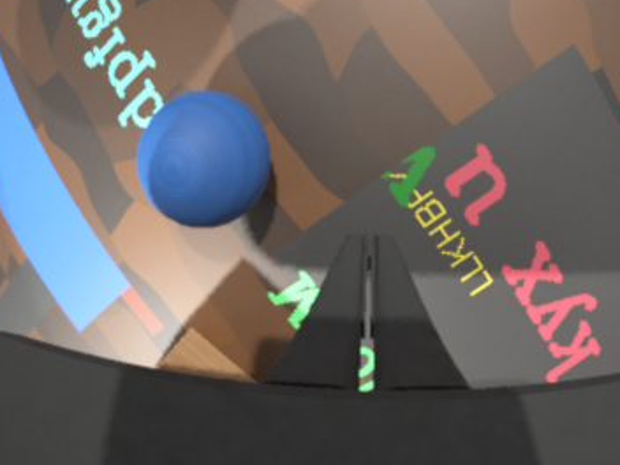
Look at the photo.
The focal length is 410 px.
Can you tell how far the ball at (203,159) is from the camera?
8.2 centimeters.
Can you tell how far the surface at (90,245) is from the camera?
13.0 centimeters.
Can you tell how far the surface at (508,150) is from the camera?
10.1 centimeters.
